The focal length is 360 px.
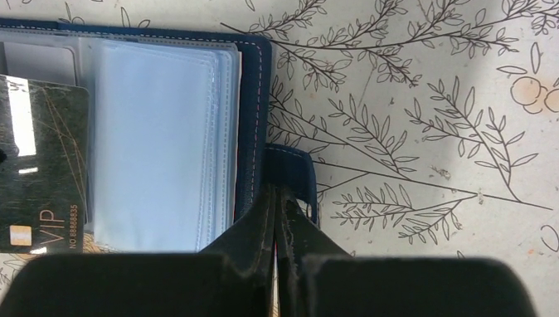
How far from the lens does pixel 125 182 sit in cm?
15.6

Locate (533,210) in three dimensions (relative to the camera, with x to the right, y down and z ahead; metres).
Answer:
(0.091, 0.019, 0.128)

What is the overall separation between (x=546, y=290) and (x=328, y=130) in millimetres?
101

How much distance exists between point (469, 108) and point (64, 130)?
162mm

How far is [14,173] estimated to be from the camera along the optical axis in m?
0.15

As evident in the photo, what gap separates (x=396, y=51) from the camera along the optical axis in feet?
0.41

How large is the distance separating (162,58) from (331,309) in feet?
0.42

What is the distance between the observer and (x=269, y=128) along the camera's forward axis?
0.481ft

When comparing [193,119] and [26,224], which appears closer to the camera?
[193,119]

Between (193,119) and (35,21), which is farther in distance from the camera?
(35,21)

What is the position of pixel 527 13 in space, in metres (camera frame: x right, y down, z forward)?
(0.079, -0.046, 0.113)

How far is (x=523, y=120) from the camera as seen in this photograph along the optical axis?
0.398 feet

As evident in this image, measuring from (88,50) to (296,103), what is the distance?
0.09 metres

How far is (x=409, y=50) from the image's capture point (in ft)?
0.41

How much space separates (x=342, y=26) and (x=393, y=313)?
4.58 inches

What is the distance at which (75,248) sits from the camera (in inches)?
6.75

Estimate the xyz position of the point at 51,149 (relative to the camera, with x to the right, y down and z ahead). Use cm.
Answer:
(-9.9, -0.4, 15.4)

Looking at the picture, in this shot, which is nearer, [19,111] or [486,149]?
[486,149]

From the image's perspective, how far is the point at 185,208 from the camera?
0.15 metres

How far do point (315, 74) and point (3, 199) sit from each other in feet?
0.47

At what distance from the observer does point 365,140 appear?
0.14 metres
